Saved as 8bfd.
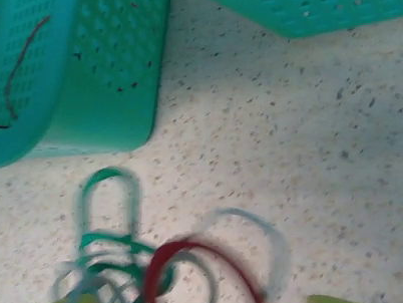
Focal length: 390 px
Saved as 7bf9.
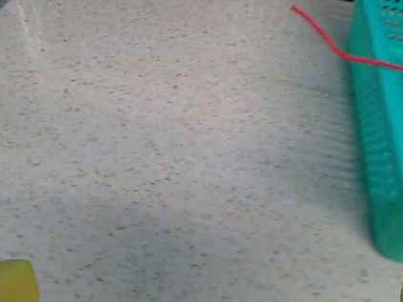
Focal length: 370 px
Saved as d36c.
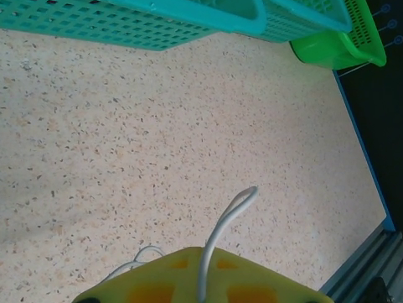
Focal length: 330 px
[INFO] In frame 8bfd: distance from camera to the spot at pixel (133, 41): 21.9 centimeters
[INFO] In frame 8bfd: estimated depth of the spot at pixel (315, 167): 19.3 centimeters
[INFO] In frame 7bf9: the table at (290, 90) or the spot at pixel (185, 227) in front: the spot at pixel (185, 227)
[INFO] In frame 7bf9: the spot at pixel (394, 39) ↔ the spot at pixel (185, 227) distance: 34.2 centimeters
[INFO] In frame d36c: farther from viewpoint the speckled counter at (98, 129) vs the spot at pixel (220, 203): the spot at pixel (220, 203)
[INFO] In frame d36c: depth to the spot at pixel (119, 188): 25.5 centimeters
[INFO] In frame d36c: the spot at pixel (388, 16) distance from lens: 67.8 centimeters
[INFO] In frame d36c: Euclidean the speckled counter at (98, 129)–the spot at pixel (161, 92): 8.5 centimeters
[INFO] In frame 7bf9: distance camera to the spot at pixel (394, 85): 23.1 centimeters
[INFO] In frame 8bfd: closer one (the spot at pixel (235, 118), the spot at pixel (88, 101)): the spot at pixel (88, 101)
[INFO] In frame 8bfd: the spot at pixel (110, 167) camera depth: 25.9 centimeters
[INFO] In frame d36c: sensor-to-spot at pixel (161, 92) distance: 31.9 centimeters
